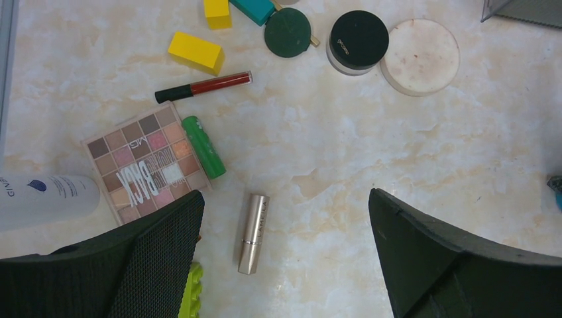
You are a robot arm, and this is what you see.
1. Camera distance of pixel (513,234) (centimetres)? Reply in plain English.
Relative to the camera, pixel (513,234) sits at a depth of 31.8 centimetres.
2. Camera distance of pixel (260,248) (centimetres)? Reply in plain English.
Relative to the camera, pixel (260,248) sits at a depth of 30.1 centimetres.
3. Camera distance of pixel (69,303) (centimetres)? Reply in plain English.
Relative to the camera, pixel (69,303) sits at a depth of 5.9 centimetres.
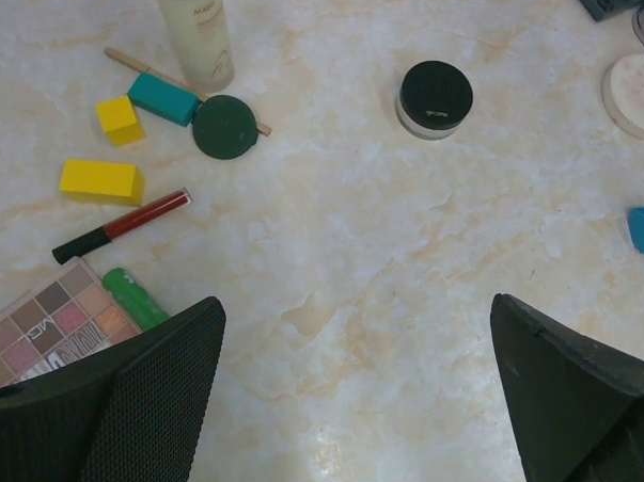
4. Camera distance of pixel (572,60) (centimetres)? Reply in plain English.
Relative to the camera, pixel (572,60) sits at a depth of 43.7 centimetres.
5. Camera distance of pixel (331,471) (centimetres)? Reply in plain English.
Relative to the camera, pixel (331,471) sits at a depth of 32.8 centimetres.
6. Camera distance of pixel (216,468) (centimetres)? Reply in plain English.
Relative to the camera, pixel (216,468) sits at a depth of 32.4 centimetres.
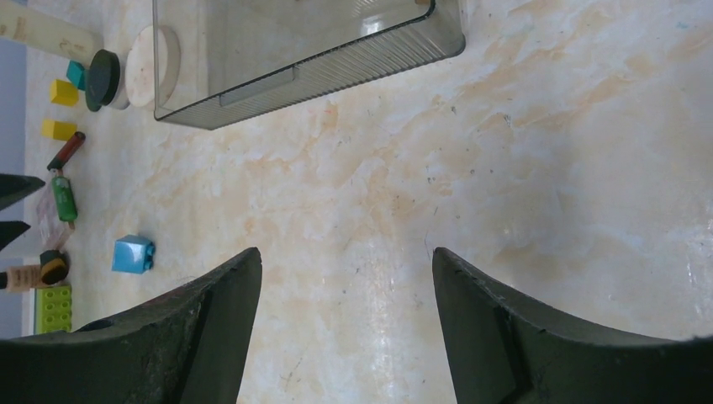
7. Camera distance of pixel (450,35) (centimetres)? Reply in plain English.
Relative to the camera, pixel (450,35) sits at a depth of 18.6 centimetres.
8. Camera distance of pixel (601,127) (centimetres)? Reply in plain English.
Relative to the camera, pixel (601,127) sits at a depth of 16.5 centimetres.
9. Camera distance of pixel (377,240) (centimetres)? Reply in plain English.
Relative to the camera, pixel (377,240) sits at a depth of 22.9 centimetres.
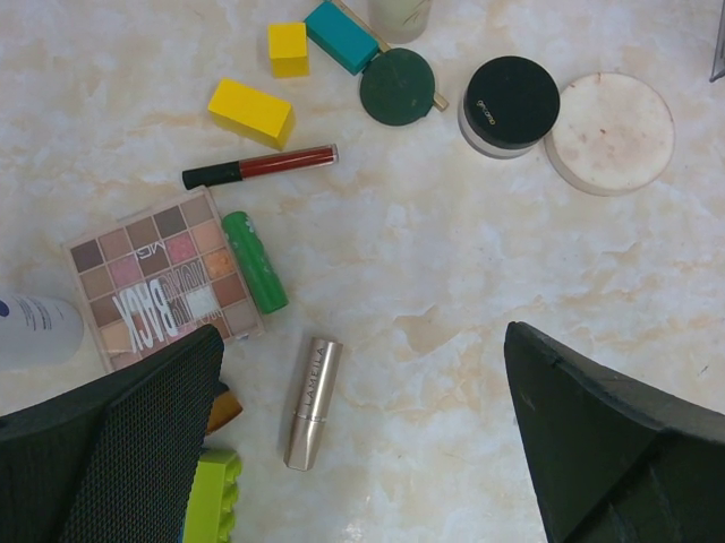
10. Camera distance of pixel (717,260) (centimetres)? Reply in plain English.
Relative to the camera, pixel (717,260) sits at a depth of 33.7 centimetres.
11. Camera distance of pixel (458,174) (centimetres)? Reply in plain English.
Relative to the camera, pixel (458,174) sits at a depth of 34.0 centimetres.
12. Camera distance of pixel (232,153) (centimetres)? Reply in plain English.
Relative to the camera, pixel (232,153) sits at a depth of 33.7 centimetres.
